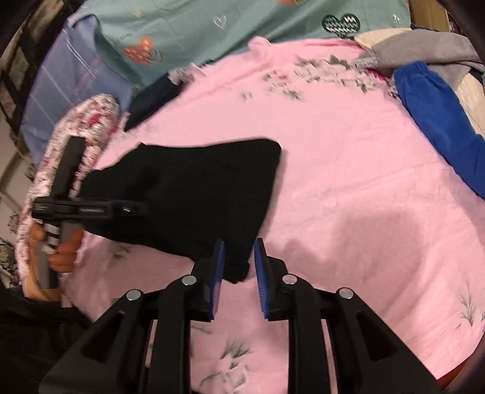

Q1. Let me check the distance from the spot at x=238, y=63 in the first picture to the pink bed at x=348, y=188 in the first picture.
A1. About 51.8 centimetres.

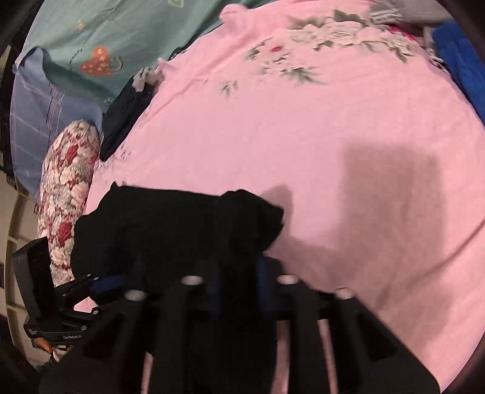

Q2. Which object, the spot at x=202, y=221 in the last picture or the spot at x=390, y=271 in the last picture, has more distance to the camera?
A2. The spot at x=202, y=221 in the last picture.

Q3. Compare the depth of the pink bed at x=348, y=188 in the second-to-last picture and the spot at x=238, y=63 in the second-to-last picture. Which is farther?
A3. The spot at x=238, y=63 in the second-to-last picture.

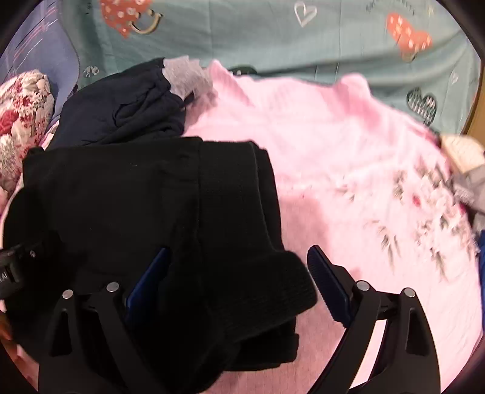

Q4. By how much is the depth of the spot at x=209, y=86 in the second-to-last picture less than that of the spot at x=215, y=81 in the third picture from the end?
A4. 17.1 centimetres.

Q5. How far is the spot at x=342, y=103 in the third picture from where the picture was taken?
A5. About 24.4 centimetres.

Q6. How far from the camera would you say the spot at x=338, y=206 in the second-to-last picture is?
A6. About 11.9 centimetres.

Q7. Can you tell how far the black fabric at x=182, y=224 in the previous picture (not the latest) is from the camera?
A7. About 17.3 centimetres.

